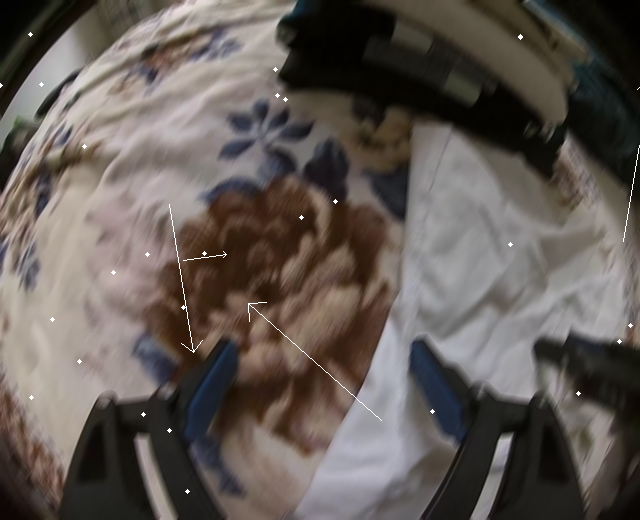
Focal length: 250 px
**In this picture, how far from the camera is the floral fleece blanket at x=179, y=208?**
That's 14.1 centimetres.

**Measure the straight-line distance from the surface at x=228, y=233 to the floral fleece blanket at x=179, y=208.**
Estimated: 4.3 centimetres.

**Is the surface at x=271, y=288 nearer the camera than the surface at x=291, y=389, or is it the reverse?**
The surface at x=291, y=389, by the look of it.

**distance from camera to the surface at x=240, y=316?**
It's about 12.3 centimetres away.

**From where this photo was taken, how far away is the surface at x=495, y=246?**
Roughly 11.3 centimetres from the viewpoint.

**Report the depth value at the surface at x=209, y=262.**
Approximately 13.2 centimetres.

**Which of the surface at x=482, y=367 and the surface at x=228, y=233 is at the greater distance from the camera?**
The surface at x=228, y=233 lies farther out.

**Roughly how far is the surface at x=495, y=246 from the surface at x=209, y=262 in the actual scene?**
I get 16.6 centimetres.

